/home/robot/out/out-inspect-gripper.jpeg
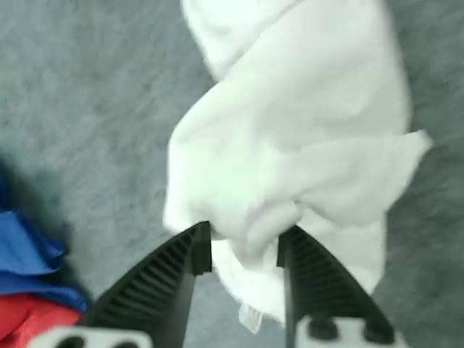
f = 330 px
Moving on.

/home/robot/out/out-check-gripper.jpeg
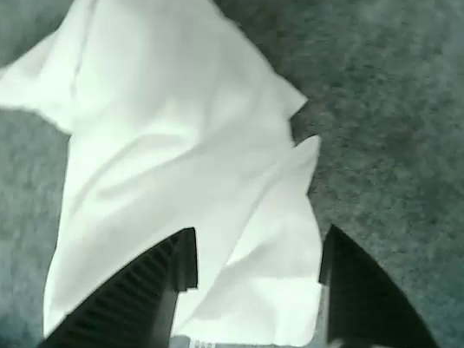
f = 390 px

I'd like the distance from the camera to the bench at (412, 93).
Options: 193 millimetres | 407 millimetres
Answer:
193 millimetres
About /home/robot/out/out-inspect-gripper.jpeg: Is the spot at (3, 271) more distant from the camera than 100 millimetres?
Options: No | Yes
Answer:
Yes
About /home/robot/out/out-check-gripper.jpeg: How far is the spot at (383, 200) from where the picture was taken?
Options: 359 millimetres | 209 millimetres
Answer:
209 millimetres
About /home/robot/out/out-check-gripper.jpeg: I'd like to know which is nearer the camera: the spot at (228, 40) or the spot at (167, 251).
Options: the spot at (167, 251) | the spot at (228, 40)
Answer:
the spot at (167, 251)
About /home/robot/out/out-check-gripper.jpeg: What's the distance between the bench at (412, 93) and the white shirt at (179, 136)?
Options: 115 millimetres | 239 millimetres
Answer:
115 millimetres
